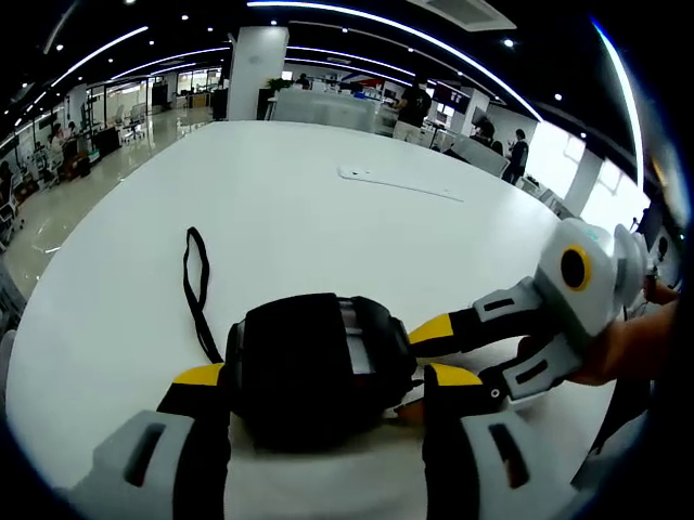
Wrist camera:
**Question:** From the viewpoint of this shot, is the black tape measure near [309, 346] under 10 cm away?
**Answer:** yes

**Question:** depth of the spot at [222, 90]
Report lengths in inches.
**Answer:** 132.2 in

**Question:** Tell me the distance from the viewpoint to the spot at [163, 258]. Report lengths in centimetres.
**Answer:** 17.9 cm

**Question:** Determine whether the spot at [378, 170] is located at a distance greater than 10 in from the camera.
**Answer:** yes

